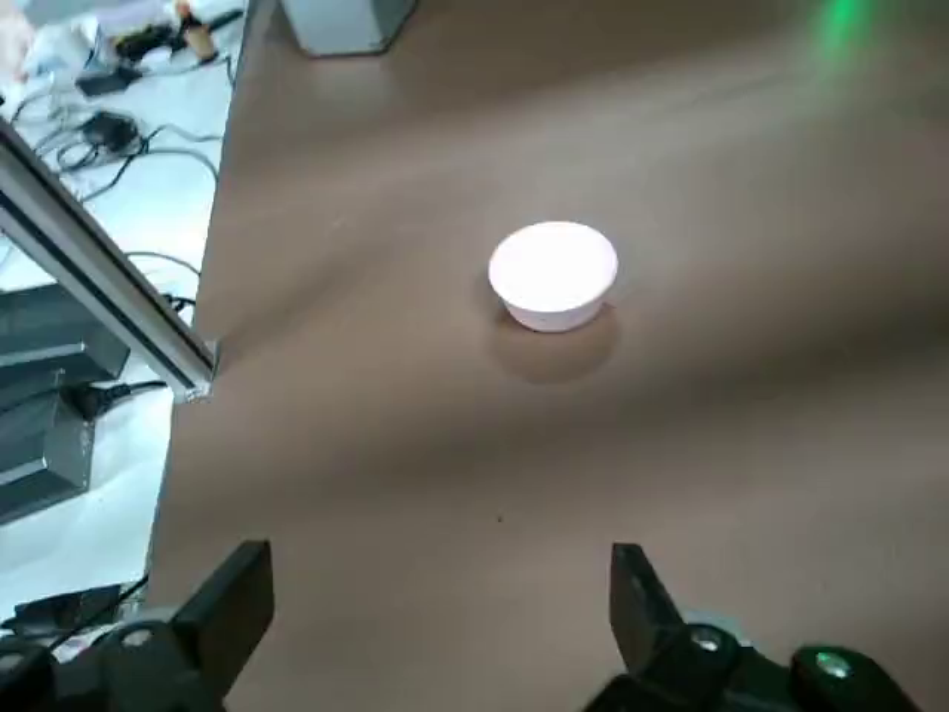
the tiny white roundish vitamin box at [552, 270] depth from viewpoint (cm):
54.8
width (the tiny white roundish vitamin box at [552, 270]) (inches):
4.6
